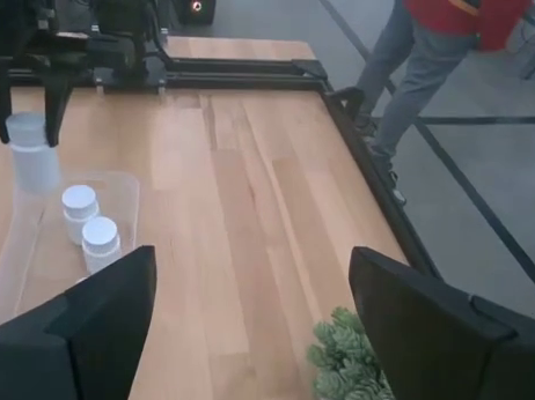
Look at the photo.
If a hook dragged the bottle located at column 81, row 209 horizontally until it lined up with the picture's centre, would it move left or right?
Right

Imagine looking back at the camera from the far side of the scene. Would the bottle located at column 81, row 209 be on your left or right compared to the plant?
Right

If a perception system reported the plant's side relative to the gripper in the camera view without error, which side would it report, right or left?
Right

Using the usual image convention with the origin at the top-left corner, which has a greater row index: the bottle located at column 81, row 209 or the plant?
The plant

